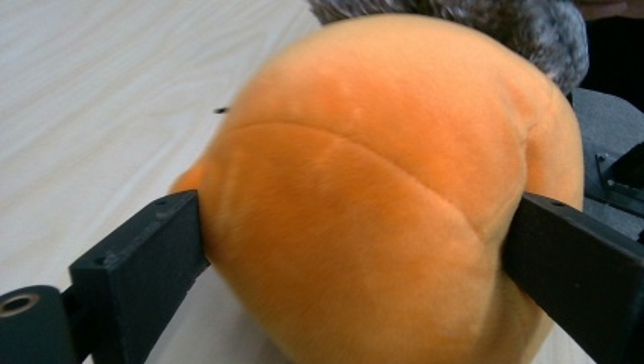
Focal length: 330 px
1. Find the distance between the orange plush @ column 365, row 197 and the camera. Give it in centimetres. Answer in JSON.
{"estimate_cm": 7.5}
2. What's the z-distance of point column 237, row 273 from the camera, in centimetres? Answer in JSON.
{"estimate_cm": 8.6}
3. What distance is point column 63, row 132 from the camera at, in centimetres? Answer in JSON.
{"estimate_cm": 17.8}
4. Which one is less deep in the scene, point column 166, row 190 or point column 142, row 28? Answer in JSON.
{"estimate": "point column 166, row 190"}
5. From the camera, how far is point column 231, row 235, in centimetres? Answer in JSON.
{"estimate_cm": 8.5}
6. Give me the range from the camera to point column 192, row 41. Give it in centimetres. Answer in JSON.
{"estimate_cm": 24.5}
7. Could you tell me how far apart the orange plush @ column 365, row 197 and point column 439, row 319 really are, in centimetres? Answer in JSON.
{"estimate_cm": 3.4}
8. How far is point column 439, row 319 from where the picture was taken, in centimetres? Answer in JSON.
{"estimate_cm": 7.7}
